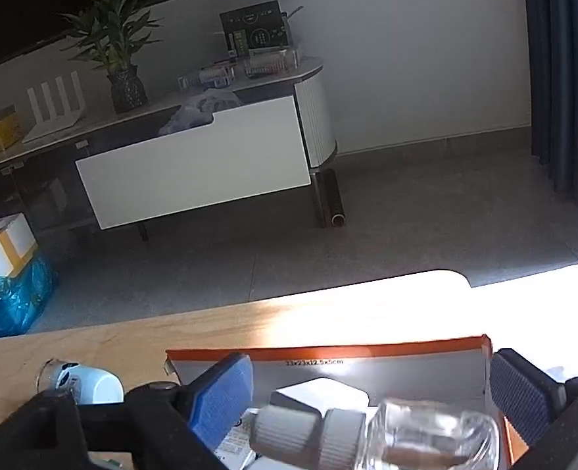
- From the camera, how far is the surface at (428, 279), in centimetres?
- 42.5 centimetres.
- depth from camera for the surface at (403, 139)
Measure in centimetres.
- 159.1 centimetres.
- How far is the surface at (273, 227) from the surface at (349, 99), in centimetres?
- 48.2 centimetres.
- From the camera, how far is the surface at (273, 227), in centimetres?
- 144.3 centimetres.
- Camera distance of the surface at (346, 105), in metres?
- 1.543 metres.
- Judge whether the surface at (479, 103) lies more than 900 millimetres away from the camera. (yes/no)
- Yes.
